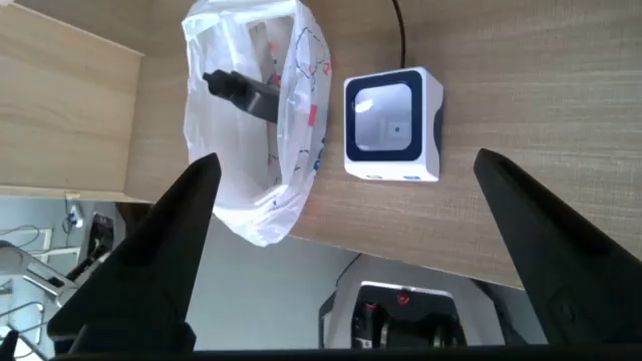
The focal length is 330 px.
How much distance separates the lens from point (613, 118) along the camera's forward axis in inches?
11.10

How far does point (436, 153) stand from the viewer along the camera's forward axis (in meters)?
0.342

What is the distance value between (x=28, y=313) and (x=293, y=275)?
2815 mm

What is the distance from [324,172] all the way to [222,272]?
1.387 meters

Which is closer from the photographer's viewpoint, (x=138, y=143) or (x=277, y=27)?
(x=277, y=27)

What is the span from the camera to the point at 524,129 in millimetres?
316

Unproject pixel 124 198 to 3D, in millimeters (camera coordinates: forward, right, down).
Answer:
(723, -432, 41)

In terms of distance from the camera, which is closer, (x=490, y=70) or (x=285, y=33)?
(x=490, y=70)

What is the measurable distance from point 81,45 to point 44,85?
105 mm

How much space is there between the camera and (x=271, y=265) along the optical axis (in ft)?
4.818

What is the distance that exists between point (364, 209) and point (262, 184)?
0.162 metres

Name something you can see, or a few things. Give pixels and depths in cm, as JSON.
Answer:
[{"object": "dark pump bottle", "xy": [241, 92], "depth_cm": 40.1}, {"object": "counter", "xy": [542, 130], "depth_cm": 30.8}]

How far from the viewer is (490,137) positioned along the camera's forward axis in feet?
1.087

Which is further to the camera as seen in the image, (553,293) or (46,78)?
(46,78)

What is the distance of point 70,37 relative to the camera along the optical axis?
2.039 ft

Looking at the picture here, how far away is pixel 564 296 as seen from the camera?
3.08 inches

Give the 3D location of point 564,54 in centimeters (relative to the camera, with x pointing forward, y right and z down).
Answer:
(30.7, 23.1, -11.8)

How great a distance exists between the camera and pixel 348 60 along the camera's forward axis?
1.423 feet
